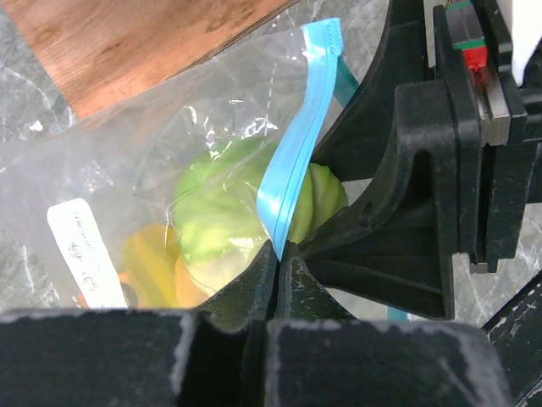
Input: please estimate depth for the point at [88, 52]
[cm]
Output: 37 cm
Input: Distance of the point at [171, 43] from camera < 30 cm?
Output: Nope
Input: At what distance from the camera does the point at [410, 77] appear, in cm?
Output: 16 cm
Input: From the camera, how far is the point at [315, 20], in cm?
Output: 38 cm
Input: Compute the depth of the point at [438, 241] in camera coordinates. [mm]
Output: 118 mm
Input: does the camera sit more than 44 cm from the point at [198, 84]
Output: Nope
